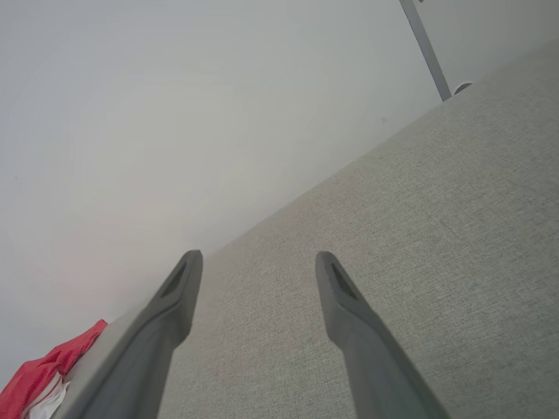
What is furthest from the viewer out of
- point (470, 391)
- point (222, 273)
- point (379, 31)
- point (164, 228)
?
point (164, 228)

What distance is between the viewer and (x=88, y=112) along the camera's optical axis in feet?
1.694

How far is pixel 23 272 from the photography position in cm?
69.3

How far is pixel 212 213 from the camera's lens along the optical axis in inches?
24.96

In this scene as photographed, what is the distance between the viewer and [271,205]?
63.0 centimetres

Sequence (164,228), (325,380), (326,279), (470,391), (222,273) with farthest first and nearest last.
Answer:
(164,228) → (222,273) → (325,380) → (470,391) → (326,279)

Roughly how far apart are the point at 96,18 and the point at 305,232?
478 mm

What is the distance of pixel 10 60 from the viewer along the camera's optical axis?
467 millimetres

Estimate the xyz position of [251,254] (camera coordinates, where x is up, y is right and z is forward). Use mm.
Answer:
(-59, -37, 371)

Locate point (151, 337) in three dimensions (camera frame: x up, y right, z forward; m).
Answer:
(-0.032, -0.032, 0.068)

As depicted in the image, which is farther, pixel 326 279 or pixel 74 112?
pixel 74 112

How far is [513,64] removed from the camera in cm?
35.6

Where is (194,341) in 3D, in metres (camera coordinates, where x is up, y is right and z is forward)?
(-0.145, -0.092, 0.298)

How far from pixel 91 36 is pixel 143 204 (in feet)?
1.031

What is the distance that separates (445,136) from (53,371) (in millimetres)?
679

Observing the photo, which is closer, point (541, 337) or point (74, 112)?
point (541, 337)

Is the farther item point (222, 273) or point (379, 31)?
point (379, 31)

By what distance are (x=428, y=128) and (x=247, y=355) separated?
32.0cm

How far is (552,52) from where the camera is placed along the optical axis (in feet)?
1.057

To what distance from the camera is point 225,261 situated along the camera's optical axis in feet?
1.345

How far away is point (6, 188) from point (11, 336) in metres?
0.595

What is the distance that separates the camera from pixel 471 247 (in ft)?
0.651

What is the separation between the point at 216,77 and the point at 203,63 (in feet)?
0.096
